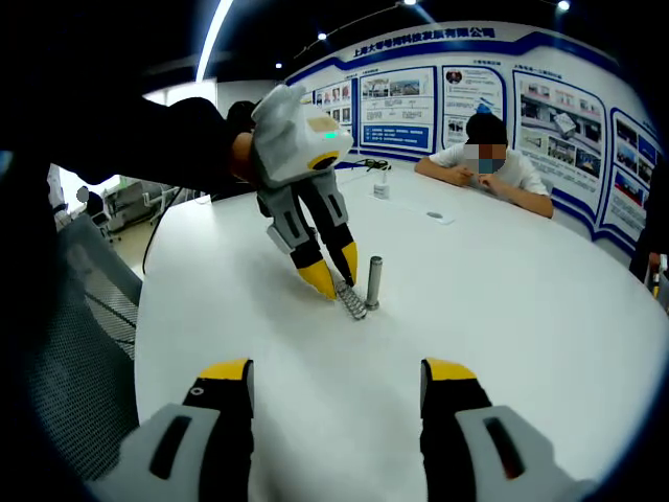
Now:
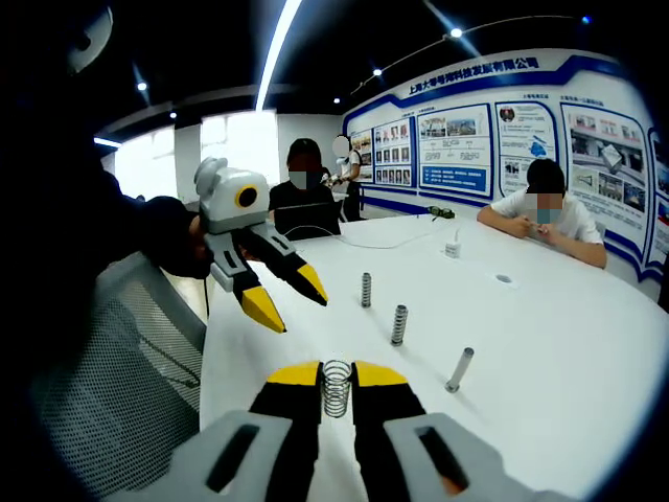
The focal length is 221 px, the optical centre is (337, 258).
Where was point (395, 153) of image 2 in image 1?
[336, 113]
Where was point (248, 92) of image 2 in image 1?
[188, 63]
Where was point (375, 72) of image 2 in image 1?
[320, 36]
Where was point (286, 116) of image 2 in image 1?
[227, 84]
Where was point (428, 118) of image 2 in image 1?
[371, 79]
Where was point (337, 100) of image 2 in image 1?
[278, 65]
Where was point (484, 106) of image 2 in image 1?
[430, 68]
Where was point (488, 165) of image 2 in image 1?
[431, 124]
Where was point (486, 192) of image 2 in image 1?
[428, 149]
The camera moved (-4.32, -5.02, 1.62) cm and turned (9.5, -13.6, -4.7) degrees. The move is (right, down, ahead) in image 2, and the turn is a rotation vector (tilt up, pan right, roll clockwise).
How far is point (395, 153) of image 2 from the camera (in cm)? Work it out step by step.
Match in image 1: (336, 113)
Lens distortion: too large to triangulate
Depth ≈ 306.7 cm
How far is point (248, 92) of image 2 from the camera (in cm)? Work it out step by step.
Match in image 1: (188, 63)
Lens distortion: too large to triangulate
Depth ≈ 284.7 cm
